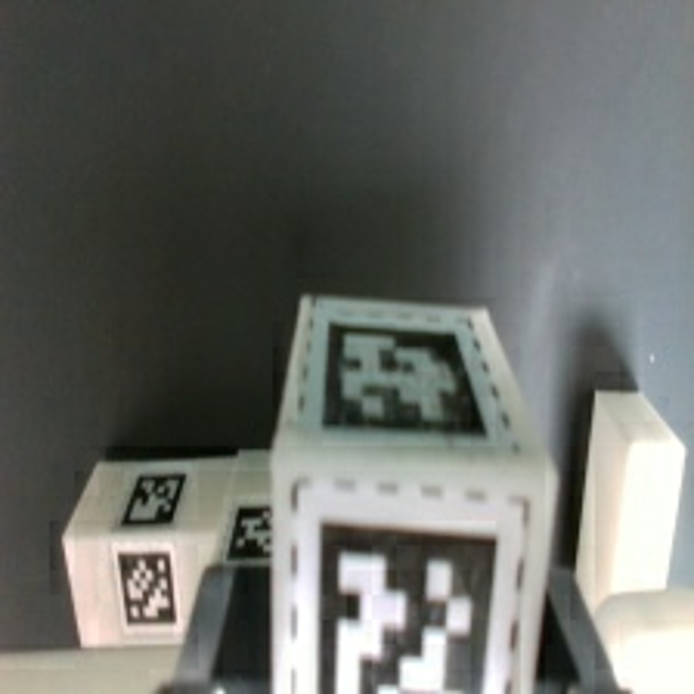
<question>Distance of pixel (97, 128) from the lens?</question>
<answer>approximately 7.5in</answer>
<question>What distance separates pixel (7, 295) from pixel (354, 159)?</question>
<answer>approximately 5.7in</answer>
<question>Tell me the distance from the camera to pixel (602, 497).</question>
<answer>approximately 8.2in</answer>
<question>What is the depth value of pixel (199, 447)?</question>
<answer>approximately 8.5in</answer>
<question>Depth to pixel (354, 159), please.</question>
<answer>approximately 7.6in</answer>
<question>depth of pixel (230, 264)</question>
<answer>approximately 7.9in</answer>
<question>Give the depth of pixel (7, 295) relative to the camera.</question>
<answer>approximately 7.9in</answer>
